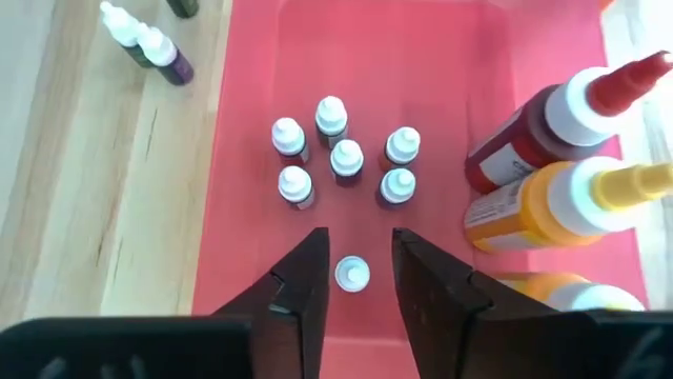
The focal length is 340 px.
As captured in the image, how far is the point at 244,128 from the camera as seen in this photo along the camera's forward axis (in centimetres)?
22.8

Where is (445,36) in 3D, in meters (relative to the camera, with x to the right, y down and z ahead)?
(0.079, -0.109, 0.244)

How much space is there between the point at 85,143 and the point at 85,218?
0.166 ft

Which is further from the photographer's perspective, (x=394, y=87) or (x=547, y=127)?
(x=394, y=87)

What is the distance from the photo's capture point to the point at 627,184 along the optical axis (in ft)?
0.353

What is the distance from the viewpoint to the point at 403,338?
0.198 meters

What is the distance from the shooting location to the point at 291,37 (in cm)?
24.3

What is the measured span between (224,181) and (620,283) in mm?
251

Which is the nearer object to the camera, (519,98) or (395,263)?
(395,263)

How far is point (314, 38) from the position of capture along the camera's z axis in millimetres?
243

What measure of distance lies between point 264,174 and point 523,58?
197 millimetres

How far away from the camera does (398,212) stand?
21.5cm

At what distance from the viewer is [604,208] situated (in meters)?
0.116

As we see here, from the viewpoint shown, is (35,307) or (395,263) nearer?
(395,263)

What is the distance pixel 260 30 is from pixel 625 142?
0.261 metres

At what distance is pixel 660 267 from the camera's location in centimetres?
20.7

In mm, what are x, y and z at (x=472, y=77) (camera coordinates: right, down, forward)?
(96, -78, 236)
